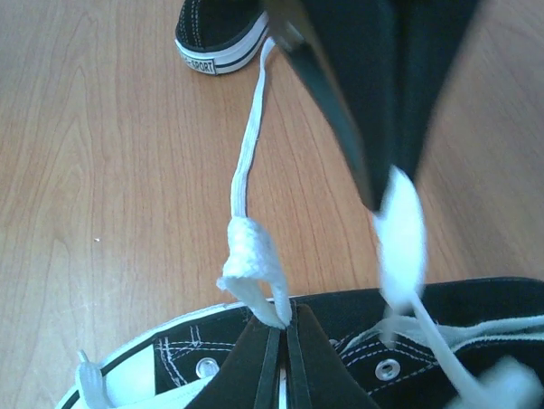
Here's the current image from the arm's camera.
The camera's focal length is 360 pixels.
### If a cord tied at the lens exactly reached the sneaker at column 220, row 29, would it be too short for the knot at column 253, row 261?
No.

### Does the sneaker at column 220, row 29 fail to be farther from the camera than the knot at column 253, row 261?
No.

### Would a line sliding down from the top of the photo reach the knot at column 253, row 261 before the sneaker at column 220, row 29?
No.

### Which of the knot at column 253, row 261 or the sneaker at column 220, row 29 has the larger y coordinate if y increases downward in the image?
The knot.

